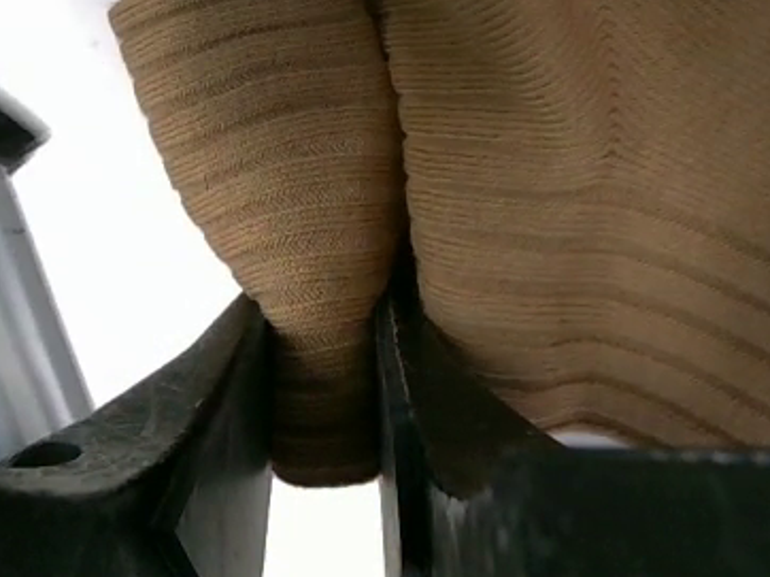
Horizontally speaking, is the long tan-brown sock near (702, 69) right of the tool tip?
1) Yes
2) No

1

